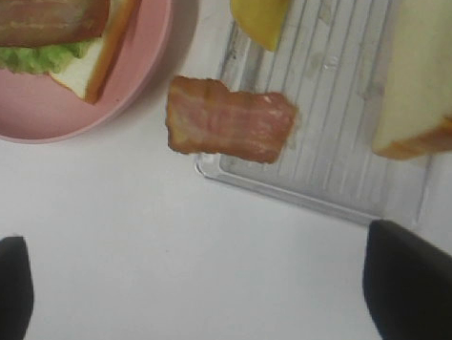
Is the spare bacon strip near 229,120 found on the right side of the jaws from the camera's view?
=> yes
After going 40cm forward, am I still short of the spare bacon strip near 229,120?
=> no
